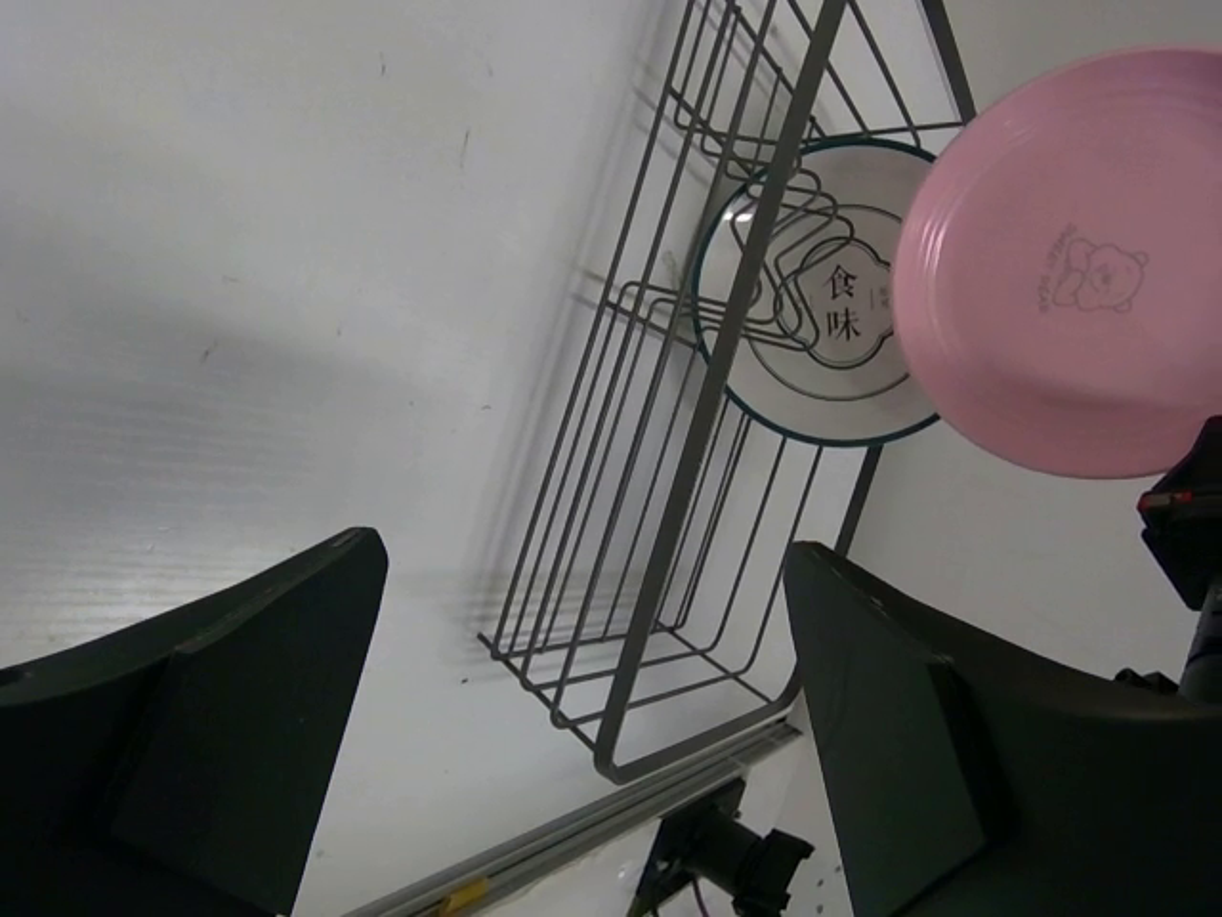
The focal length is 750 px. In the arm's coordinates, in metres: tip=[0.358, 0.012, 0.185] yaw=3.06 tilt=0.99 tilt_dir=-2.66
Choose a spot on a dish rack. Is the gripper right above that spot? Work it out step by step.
Dish rack: pixel (642, 625)
Where the gripper would land: (181, 382)
Error right in the image ≈ 0.117 m
Error up in the image ≈ -0.113 m
Image right, in the arm's axes = (cos(yaw), sin(yaw)) = (cos(3.06), sin(3.06)) = (-0.997, 0.082)
Image up, in the arm's axes = (-sin(yaw), cos(yaw)) = (-0.082, -0.997)
Move = error right × image right + error up × image up = 0.117 × (-0.997, 0.082) + (-0.113) × (-0.082, -0.997) = (-0.107, 0.122) m
New position = tip + move = (0.358, 0.012) + (-0.107, 0.122) = (0.251, 0.134) m
Length of the move = √((-0.107)² + 0.122²) = 0.162 m
Lined up (within 0.02 m)? 0.162 ≥ 0.02, so no
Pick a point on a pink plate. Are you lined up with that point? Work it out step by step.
Pink plate: pixel (1058, 277)
Where the gripper would land: (181, 382)
Error right in the image ≈ 0.341 m
Error up in the image ≈ 0.013 m
Image right, in the arm's axes = (cos(yaw), sin(yaw)) = (cos(3.06), sin(3.06)) = (-0.997, 0.082)
Image up, in the arm's axes = (-sin(yaw), cos(yaw)) = (-0.082, -0.997)
Move = error right × image right + error up × image up = 0.341 × (-0.997, 0.082) + 0.013 × (-0.082, -0.997) = (-0.341, 0.015) m
New position = tip + move = (0.358, 0.012) + (-0.341, 0.015) = (0.017, 0.027) m
Length of the move = √((-0.341)² + 0.015²) = 0.341 m
Lined up (within 0.02 m)? 0.341 ≥ 0.02, so no
